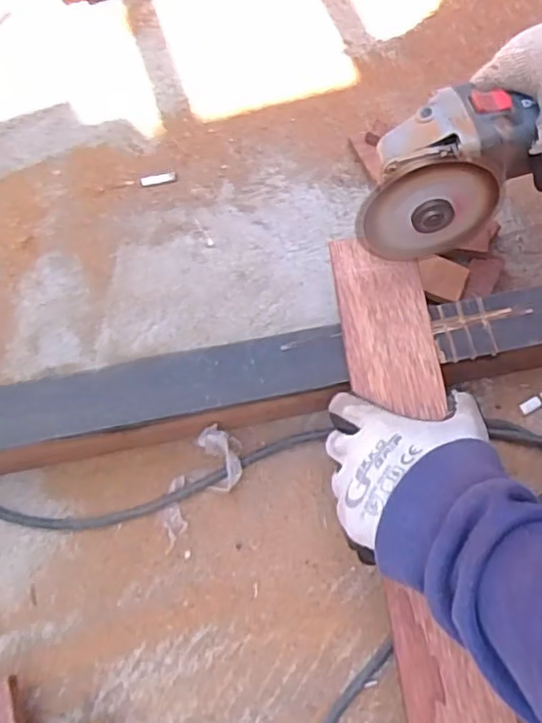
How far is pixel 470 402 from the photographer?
42.5 centimetres

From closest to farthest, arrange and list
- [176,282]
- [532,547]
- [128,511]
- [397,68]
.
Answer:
[532,547]
[128,511]
[176,282]
[397,68]

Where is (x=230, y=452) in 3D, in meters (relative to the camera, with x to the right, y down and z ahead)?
(-0.027, 0.065, 0.482)

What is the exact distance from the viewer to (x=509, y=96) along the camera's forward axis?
391 mm

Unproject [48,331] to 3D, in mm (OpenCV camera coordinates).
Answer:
(-185, -29, 555)

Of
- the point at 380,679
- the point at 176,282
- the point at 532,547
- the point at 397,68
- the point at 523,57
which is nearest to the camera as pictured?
the point at 532,547

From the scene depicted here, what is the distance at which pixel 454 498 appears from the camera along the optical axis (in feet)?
1.137

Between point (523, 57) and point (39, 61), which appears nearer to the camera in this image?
point (523, 57)

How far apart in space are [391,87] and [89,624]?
0.553 meters

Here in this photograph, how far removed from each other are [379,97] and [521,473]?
1.304 ft

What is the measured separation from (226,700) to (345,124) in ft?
1.647

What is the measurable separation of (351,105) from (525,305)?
0.295m

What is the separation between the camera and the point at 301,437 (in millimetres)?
497

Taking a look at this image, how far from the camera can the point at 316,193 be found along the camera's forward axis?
0.582m

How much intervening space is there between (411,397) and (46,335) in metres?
0.314

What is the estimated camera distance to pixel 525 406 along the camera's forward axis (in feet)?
1.628

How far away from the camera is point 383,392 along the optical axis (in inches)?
17.12

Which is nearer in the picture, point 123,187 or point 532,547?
point 532,547

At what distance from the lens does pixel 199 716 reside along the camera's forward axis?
453 millimetres

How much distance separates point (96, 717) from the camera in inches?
17.93

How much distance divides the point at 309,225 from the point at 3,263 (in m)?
0.274

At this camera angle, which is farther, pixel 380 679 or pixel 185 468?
pixel 185 468

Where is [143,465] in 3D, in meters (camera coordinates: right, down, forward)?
(-0.095, 0.077, 0.509)
